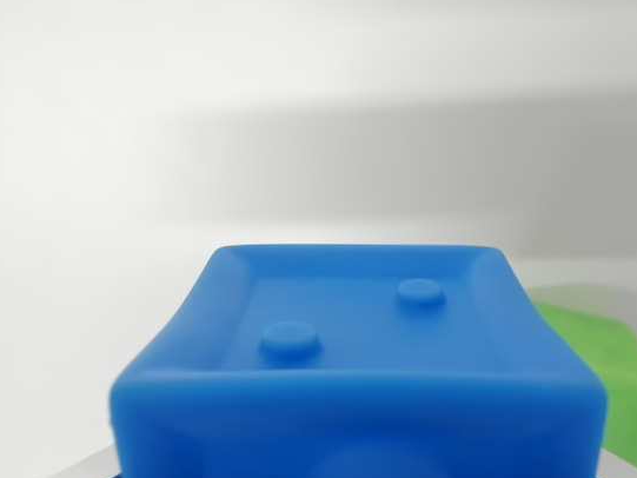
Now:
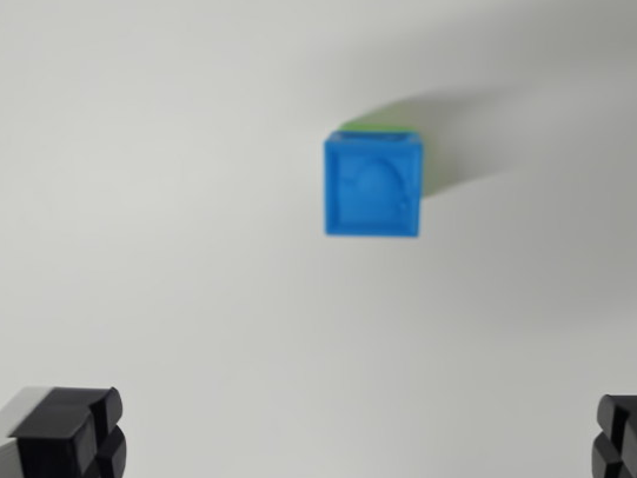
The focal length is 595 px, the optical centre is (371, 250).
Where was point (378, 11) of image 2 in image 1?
[619, 125]
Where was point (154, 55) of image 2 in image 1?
[198, 115]
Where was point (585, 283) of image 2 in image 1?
out of view
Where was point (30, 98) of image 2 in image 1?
out of view
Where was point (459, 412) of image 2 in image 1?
out of view
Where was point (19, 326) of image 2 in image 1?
out of view
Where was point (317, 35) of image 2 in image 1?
[498, 143]
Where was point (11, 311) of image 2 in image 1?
out of view
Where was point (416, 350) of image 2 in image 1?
out of view
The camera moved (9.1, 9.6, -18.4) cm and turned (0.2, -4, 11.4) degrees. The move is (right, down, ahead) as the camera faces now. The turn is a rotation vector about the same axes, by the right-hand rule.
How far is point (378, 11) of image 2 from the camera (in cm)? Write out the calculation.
Same point in image 1: (619, 125)
Lens distortion: small
With the camera's turn undone = (619, 125) rotated by (-0.2, 4, -11.4) degrees = (638, 71)
Parallax in x = 638 − 378 = 260 px
Pixels from centre = 638 − 371 = 267 px
Depth = (focal length × move right − pixels from centre × move ahead) / parallax = (595 × 9.1 − 267 × (-18.4)) / 260 = (5414.5 − (-4912.8)) / 260 = 10327.3 / 260 = 39.7 cm
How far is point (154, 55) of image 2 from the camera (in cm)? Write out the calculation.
Same point in image 1: (198, 115)
Lens distortion: small
With the camera's turn undone = (198, 115) rotated by (-0.2, 4, -11.4) degrees = (220, 152)
Parallax in y = 152 − 55 = 97 px
Pixels from centre = 152 − 250 = -98 px
Depth = (focal length × move down − pixels from centre × move ahead) / parallax = (595 × 9.6 − (-98) × (-18.4)) / 97 = (5712 − 1803.2) / 97 = 3908.8 / 97 = 40.3 cm
